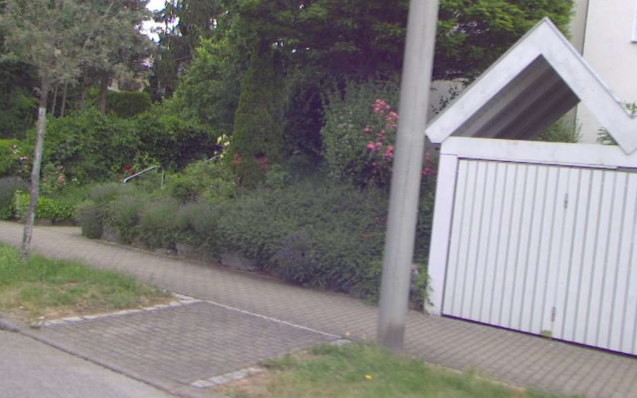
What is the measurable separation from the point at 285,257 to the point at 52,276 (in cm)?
320

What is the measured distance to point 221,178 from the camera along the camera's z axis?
11508 mm

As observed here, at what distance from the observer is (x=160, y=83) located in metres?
32.4

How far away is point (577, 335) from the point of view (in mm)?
7215

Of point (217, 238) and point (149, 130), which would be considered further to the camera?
point (149, 130)

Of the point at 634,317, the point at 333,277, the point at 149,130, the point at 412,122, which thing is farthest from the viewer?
the point at 149,130

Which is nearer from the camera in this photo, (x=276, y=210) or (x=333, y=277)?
(x=333, y=277)

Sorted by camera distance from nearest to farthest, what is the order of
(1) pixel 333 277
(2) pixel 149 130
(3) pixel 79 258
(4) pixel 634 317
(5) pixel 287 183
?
(4) pixel 634 317 < (1) pixel 333 277 < (3) pixel 79 258 < (5) pixel 287 183 < (2) pixel 149 130

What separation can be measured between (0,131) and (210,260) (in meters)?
8.34

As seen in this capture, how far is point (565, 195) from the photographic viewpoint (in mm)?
7444

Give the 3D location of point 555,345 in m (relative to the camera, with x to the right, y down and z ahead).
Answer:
(2.81, 1.67, 7.19)

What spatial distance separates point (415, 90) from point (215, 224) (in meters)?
5.48

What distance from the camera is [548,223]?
7.53 meters

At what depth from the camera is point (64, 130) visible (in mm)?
15524

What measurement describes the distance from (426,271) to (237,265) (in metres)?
3.42

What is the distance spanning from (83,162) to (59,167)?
788mm

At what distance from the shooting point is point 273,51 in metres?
12.0

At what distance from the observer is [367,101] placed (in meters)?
10.6

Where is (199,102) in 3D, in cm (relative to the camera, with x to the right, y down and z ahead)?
(-330, -259, 1745)

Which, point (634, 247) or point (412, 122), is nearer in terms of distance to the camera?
point (412, 122)

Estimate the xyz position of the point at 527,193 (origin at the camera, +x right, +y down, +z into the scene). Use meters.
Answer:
(2.63, -0.06, 7.65)

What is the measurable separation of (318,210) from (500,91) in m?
3.54

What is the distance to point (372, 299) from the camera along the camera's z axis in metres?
8.50
